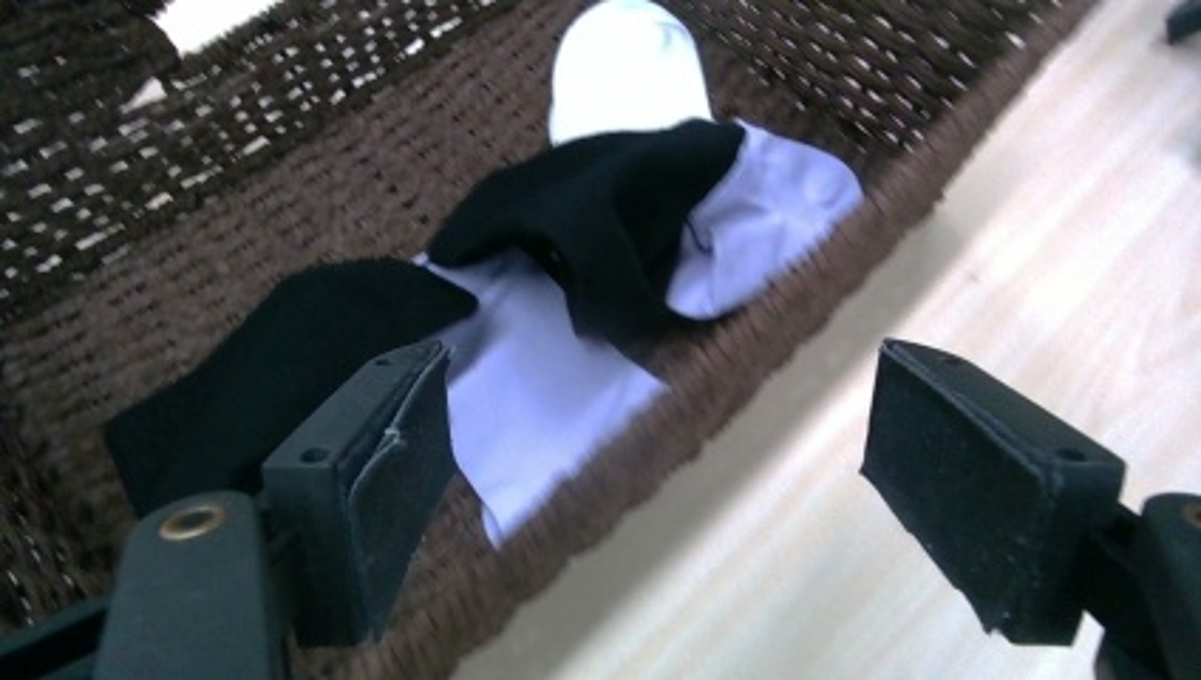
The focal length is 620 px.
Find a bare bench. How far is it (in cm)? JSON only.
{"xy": [907, 565], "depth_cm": 24.1}
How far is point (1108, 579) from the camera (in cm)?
6.2
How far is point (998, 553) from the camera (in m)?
0.071
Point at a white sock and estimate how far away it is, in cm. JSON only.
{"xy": [531, 375], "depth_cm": 26.2}
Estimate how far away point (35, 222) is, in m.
0.258
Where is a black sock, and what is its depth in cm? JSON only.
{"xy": [267, 369], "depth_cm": 23.4}
